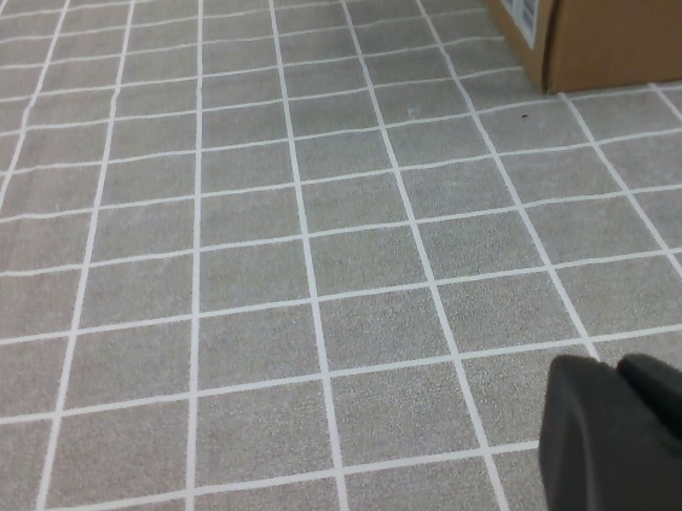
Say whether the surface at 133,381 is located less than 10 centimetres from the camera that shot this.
No.
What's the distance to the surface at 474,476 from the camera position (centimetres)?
It's roughly 23.6 centimetres from the lens.
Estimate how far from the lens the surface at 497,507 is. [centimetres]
The surface at 497,507 sits about 22.8 centimetres away.
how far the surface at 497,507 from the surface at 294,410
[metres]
Just about 0.075 metres.
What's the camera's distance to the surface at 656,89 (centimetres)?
Its depth is about 39.2 centimetres.
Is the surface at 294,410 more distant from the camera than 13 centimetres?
Yes.
